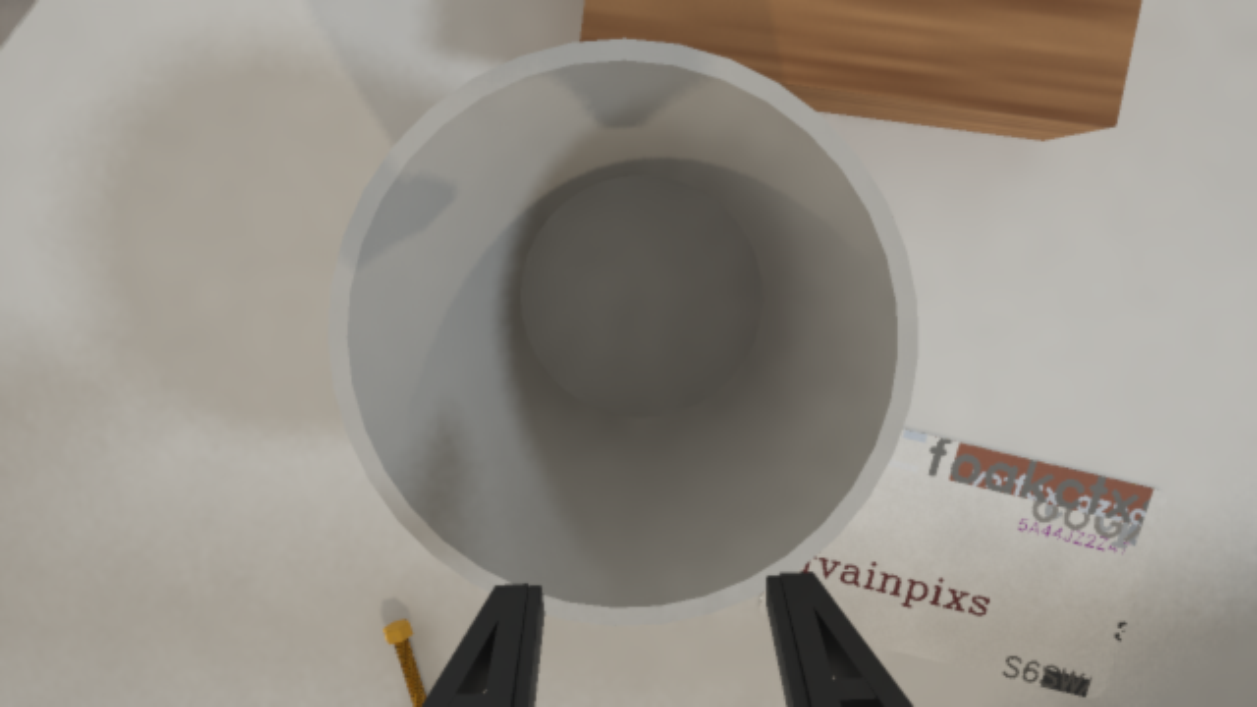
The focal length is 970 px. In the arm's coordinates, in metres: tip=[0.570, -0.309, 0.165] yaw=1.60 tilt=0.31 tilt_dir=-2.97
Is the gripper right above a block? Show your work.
Block: pixel (912, 55)
Going straight down, the gripper lands at: (666, 421)
Error right in the image ≈ 0.049 m
Error up in the image ≈ 0.075 m
Image right, in the arm's axes = (cos(yaw), sin(yaw)) = (cos(1.60), sin(1.60)) = (-0.029, 1.000)
Image up, in the arm's axes = (-sin(yaw), cos(yaw)) = (-1.000, -0.029)
Move = error right · image right + error up · image up = 0.049 · (-0.029, 1.000) + 0.075 · (-1.000, -0.029) = (-0.076, 0.047) m
Goal = tip + move = (0.570, -0.309) + (-0.076, 0.047) = (0.494, -0.262) m
Distance to move = √((-0.076)² + 0.047²) = 0.089 m
Lined up (within 0.02 m)? 0.089 ≥ 0.02, so no
